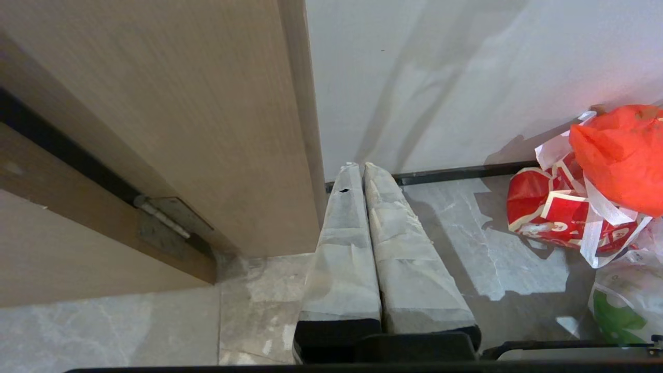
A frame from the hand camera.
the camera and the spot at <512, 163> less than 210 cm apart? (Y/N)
Y
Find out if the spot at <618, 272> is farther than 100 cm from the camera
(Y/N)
N
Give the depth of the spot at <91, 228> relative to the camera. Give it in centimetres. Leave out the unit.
39.6
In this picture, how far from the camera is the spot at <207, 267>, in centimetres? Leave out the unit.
72.5
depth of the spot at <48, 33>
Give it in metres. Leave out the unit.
0.228
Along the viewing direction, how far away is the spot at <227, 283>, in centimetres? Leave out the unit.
76.7
